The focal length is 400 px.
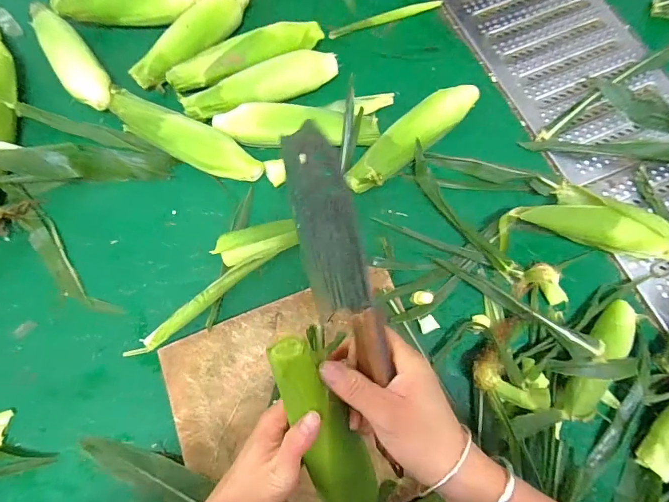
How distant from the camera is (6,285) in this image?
1.651ft

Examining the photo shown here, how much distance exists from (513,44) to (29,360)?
81.6 centimetres

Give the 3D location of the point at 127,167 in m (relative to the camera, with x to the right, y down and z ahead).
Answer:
(-0.280, -0.112, 0.544)

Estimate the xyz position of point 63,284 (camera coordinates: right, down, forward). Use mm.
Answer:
(-342, 42, 510)

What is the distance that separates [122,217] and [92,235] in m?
0.04

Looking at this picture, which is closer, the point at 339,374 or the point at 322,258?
the point at 339,374

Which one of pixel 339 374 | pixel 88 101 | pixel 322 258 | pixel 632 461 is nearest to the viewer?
pixel 339 374

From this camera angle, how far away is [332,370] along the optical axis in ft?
0.97

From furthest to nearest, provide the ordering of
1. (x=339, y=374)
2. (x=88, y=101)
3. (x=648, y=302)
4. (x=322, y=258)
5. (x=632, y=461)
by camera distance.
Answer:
(x=88, y=101), (x=648, y=302), (x=632, y=461), (x=322, y=258), (x=339, y=374)

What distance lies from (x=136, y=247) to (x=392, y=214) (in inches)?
13.68

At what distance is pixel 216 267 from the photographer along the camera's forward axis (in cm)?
53.1

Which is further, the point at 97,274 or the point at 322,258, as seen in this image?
the point at 97,274

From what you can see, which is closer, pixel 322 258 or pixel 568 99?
pixel 322 258

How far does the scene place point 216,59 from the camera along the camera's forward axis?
0.57 metres

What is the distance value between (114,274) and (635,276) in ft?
2.24

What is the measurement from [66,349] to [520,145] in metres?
0.67

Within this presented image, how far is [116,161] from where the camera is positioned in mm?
536

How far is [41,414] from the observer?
462mm

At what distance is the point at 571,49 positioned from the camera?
2.064ft

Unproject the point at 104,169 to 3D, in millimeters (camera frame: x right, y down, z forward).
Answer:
(-304, -108, 532)

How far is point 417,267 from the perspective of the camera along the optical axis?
52.2cm

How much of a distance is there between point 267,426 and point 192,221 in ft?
1.02

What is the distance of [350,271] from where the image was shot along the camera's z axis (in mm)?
313
